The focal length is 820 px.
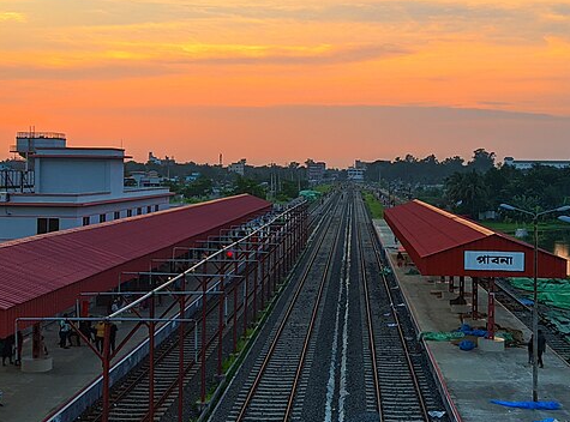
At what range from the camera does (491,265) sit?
31.5 metres

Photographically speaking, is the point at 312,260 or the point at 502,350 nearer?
the point at 502,350

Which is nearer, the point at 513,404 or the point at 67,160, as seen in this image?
the point at 513,404

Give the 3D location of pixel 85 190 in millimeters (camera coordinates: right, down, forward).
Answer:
(-13081, -1377, 54646)

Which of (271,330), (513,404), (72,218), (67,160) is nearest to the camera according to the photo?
(513,404)

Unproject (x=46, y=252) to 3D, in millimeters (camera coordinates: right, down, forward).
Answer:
(-8240, 1433, 28818)

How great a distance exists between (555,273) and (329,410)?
12213 millimetres

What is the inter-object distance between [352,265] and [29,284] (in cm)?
4171

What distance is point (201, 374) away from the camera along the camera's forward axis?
26.2m

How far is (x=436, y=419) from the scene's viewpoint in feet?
76.8

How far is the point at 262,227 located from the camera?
1691 inches

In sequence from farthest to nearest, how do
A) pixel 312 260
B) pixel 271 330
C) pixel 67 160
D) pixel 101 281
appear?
pixel 312 260, pixel 67 160, pixel 271 330, pixel 101 281

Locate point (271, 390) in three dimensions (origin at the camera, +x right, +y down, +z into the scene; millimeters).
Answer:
(-405, 5717, 26446)

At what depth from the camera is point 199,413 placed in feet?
76.1

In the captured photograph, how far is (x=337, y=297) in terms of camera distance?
153 ft

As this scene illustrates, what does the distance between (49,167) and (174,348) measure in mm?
25538

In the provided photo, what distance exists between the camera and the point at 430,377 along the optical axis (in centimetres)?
2823

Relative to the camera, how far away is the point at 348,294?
48.2 m

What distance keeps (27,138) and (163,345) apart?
1494 inches

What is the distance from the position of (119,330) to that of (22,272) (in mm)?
11067

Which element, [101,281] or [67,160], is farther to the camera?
[67,160]

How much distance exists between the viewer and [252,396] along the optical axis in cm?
2565

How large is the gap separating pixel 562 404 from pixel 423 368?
6.46 meters
